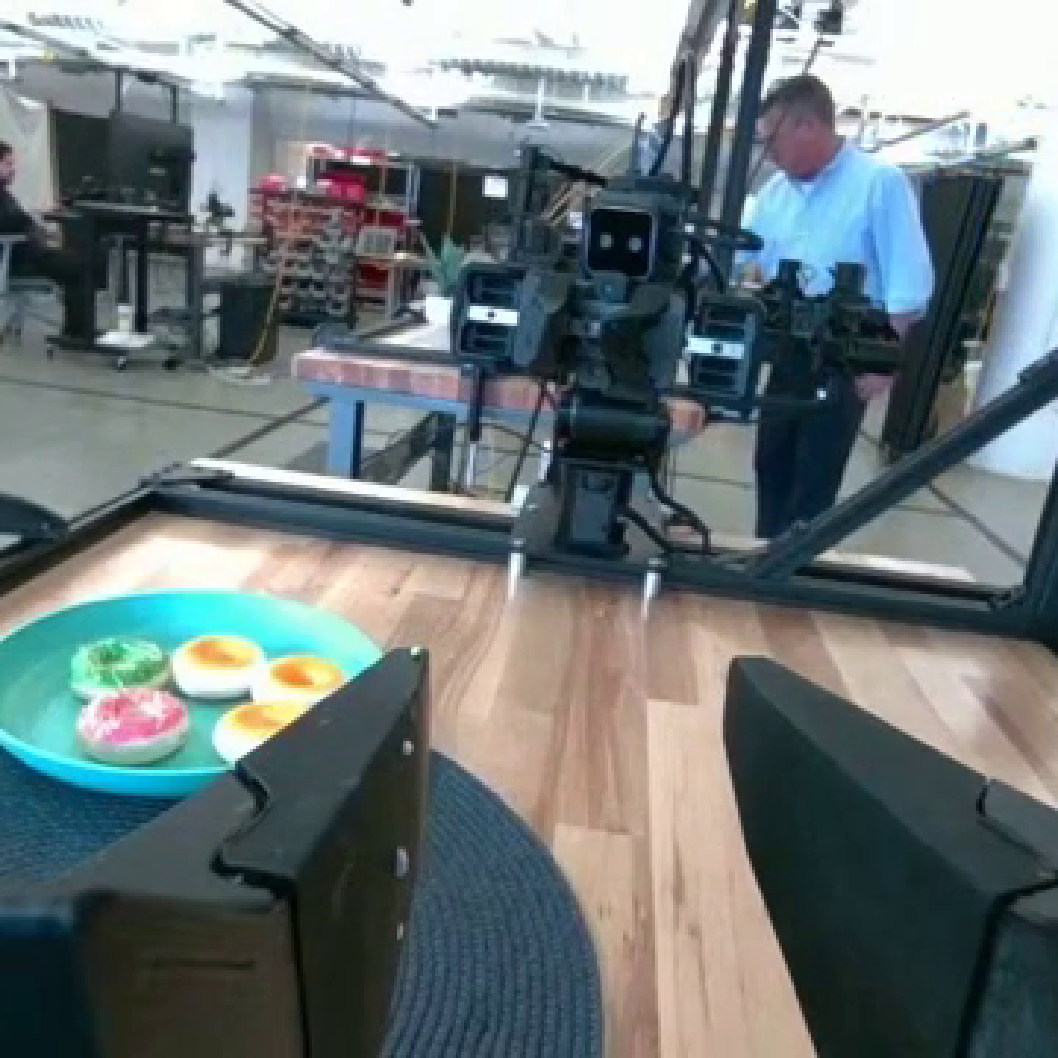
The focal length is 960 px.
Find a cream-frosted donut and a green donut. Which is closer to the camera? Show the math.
Cream-frosted donut: at (136, 721), depth ≈ 44.7 cm
Green donut: at (116, 662), depth ≈ 49.9 cm
Depths: 44.7 < 49.9
Answer: cream-frosted donut
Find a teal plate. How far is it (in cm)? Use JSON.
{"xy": [24, 703], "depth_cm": 47.7}
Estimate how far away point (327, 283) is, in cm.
449.5
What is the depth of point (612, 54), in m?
3.982
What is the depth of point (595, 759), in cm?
50.8
